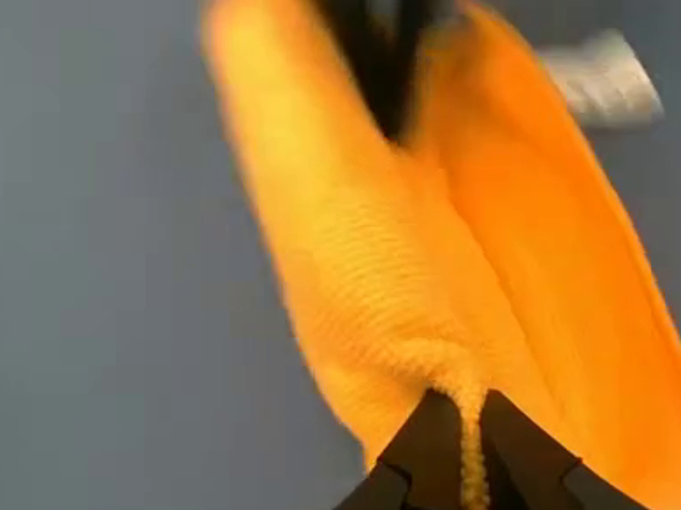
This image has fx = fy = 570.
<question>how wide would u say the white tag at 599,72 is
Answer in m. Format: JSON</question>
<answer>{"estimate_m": 0.024}</answer>
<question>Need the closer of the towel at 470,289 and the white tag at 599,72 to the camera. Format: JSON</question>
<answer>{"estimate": "towel"}</answer>
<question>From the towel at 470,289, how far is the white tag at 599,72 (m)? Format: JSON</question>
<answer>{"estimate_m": 0.089}</answer>
